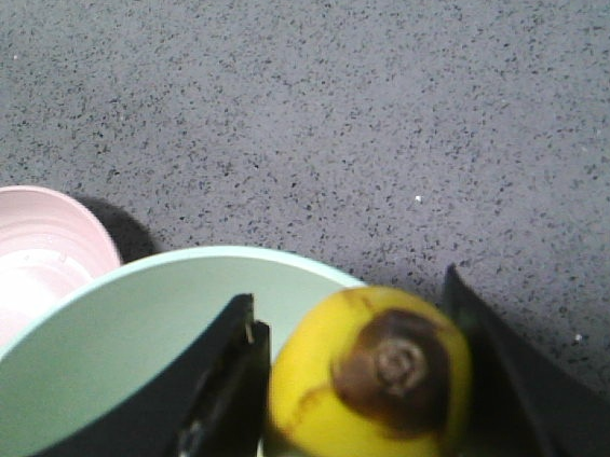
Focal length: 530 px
To center the bowl near [109, 338] on the tool axis, the gripper moves 8.3 cm left and 4.3 cm down.
The fingertips would come level with the bowl near [109, 338] after a forward move of 5.6 cm.
In this image, the depth of the banana is roughly 7.9 cm.
